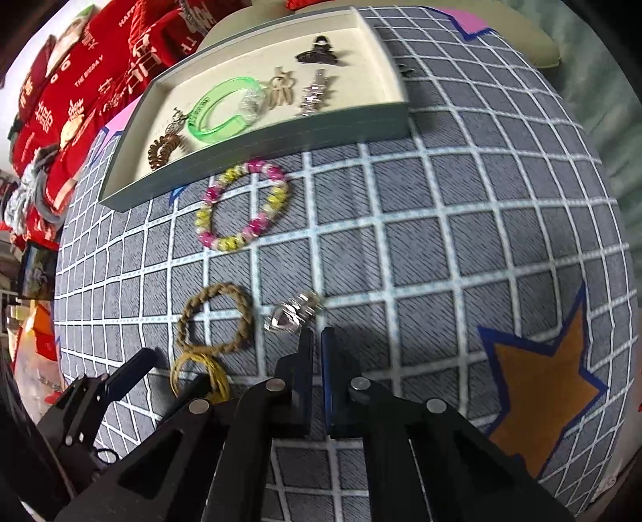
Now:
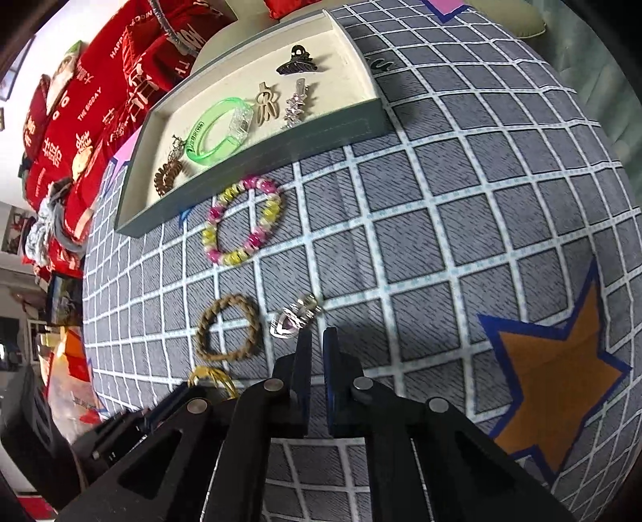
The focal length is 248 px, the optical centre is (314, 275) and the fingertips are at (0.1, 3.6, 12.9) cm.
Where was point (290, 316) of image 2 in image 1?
[287, 311]
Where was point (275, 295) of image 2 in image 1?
[272, 287]
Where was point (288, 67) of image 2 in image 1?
[308, 56]
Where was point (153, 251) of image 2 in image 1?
[137, 228]
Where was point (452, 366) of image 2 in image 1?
[448, 373]
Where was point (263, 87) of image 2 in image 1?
[279, 72]
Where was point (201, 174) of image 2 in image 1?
[201, 150]
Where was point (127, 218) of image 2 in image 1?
[113, 189]
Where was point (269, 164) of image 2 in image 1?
[278, 150]
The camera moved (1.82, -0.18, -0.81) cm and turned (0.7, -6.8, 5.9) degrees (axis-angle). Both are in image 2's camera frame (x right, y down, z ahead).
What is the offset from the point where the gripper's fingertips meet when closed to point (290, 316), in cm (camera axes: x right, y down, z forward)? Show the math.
Same point in image 1: (287, 311)
Lens distortion: small
Corrected for the turn = (287, 311) rotated by (-0.7, 6.8, -5.9) degrees = (320, 315)
Parallax in x = 320 − 290 = 30 px
Pixels from centre = 320 − 314 = 6 px
Depth = (focal length × move right − pixels from centre × move ahead) / parallax = (248 × 1.82 − 6 × (-0.81)) / 30 = (451.36 − (-4.86)) / 30 = 456.22 / 30 = 15.2 cm
Right of the camera = (x − centre x) × depth / focal length = (290 − 314) × 15.2 / 248 = -1.5 cm
Down from the camera = (y − centre y) × depth / focal length = (316 − 275) × 15.2 / 248 = 2.5 cm
From the fingertips = (right, down, depth) − fingertips = (-1.5, 2.5, 15.2) − (0.1, 3.6, 12.9) = (-1.6, -1.1, 2.3) cm
If I closed now, would that point be between the fingertips? no
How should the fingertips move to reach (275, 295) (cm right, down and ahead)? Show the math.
Same point in image 1: (272, 287)
Lens distortion: small
Corrected for the turn = (272, 287) rotated by (-0.7, 6.8, -5.9) degrees = (303, 293)
Parallax in x = 303 − 275 = 28 px
Pixels from centre = 303 − 314 = -11 px
Depth = (focal length × move right − pixels from centre × move ahead) / parallax = (248 × 1.82 − (-11) × (-0.81)) / 28 = (451.36 − 8.91) / 28 = 442.45 / 28 = 15.8 cm
Right of the camera = (x − centre x) × depth / focal length = (275 − 314) × 15.8 / 248 = -2.5 cm
Down from the camera = (y − centre y) × depth / focal length = (295 − 275) × 15.8 / 248 = 1.3 cm
From the fingertips = (right, down, depth) − fingertips = (-2.5, 1.3, 15.8) − (0.1, 3.6, 12.9) = (-2.6, -2.3, 2.9) cm
If I closed now, would that point be between the fingertips? no
